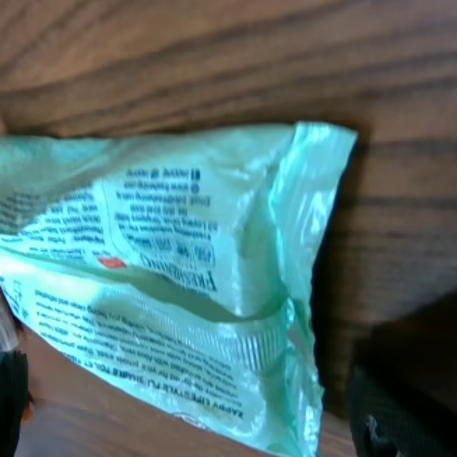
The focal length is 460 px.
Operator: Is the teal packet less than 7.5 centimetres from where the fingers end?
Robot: Yes
